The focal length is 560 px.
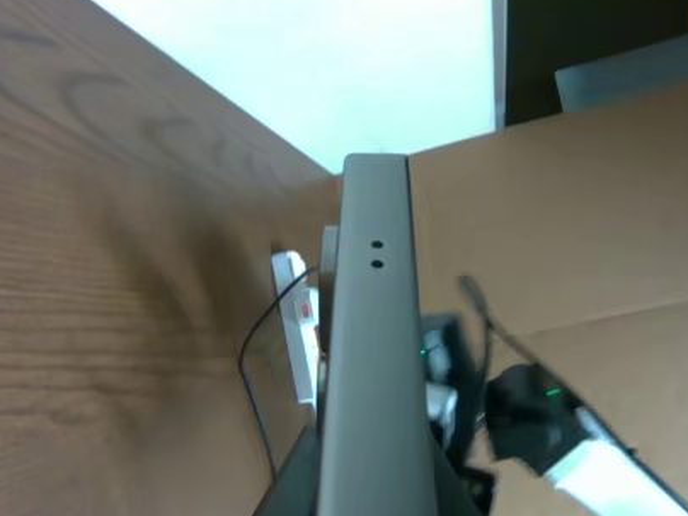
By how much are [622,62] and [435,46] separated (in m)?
0.54

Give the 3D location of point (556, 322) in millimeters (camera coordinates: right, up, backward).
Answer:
(410, -125, -1043)

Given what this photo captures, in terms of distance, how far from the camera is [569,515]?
997 mm

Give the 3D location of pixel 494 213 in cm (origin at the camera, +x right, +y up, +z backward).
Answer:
(30.4, 8.9, -109.5)

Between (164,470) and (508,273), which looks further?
(508,273)

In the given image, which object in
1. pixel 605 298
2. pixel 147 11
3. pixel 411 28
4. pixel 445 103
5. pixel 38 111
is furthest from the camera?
pixel 605 298

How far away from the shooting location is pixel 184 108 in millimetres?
630

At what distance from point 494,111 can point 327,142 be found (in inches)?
12.39

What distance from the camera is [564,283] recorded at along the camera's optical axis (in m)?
1.04

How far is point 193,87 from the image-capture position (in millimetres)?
667

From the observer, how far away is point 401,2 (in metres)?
0.60

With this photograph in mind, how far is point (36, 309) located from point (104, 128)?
0.18 m

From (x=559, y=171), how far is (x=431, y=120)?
28.1 cm

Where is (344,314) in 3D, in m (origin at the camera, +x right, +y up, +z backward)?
(0.000, -0.009, -0.088)

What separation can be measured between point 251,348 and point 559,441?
0.36 m

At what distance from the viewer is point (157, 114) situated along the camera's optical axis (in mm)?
570

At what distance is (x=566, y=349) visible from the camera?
103.3 centimetres

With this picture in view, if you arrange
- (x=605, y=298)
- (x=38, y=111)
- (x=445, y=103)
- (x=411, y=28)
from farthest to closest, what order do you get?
(x=605, y=298) > (x=445, y=103) > (x=411, y=28) > (x=38, y=111)

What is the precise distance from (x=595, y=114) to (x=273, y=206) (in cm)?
65.6

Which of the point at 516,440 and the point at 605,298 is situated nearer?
the point at 516,440

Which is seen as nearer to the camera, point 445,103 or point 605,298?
point 445,103

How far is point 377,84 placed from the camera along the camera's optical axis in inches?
31.51

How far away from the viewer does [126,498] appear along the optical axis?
1.344 feet
